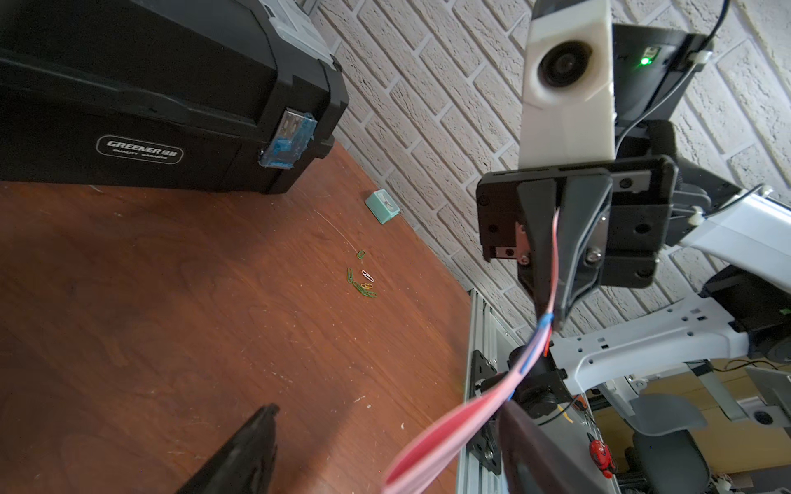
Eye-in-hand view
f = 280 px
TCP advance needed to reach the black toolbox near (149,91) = 18 cm
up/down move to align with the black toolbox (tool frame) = up by 10 cm
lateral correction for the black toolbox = left
